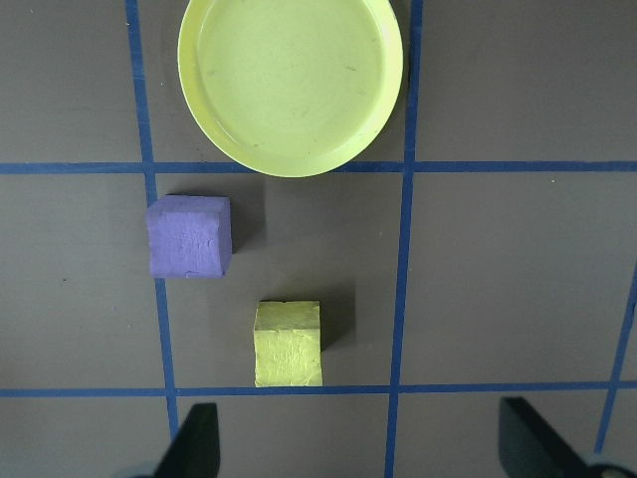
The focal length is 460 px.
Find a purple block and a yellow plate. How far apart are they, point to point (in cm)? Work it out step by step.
Purple block: at (189, 226), depth ~ 37.7 cm
Yellow plate: at (291, 82), depth ~ 39.9 cm
Offset across the image ~ 15.0 cm
Depth offset = 39.9 - 37.7 = 2.2 cm
Straight-line distance = sqrt(offset across the image**2 + depth offset**2) = sqrt(15.0**2 + 2.2**2) = 15.2 cm
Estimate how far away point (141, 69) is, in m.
0.395
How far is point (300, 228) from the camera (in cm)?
44.1
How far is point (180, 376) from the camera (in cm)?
48.6
